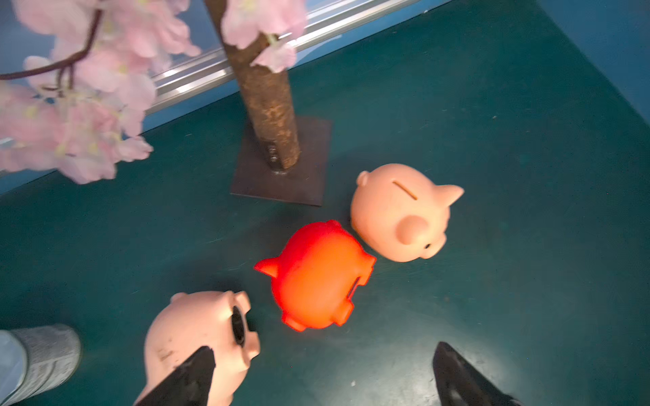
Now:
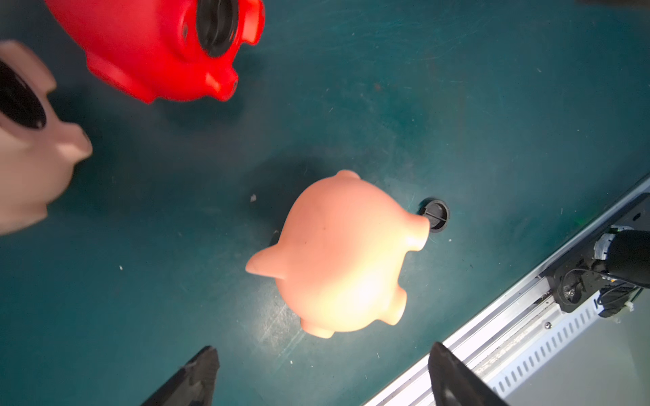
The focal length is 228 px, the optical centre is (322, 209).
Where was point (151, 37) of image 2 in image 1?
[326, 318]
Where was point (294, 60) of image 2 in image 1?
[384, 280]
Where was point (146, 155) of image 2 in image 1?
[283, 345]
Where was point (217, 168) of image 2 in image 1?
[327, 358]
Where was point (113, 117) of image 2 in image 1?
[268, 317]
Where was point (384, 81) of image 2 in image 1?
[452, 294]
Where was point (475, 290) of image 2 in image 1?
out of view
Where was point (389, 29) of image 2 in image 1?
[452, 257]
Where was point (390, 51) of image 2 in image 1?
[454, 272]
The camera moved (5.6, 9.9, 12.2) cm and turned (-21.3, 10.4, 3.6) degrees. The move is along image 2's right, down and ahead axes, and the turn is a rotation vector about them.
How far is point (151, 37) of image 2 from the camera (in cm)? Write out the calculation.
In image 1: (326, 318)
Lens distortion: small, but non-square pixels can throw off triangulation
Depth by eye ≈ 12.1 cm
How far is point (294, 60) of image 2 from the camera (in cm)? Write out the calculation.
In image 1: (384, 280)
Lens distortion: small, but non-square pixels can throw off triangulation
Depth by eye ≈ 21.8 cm
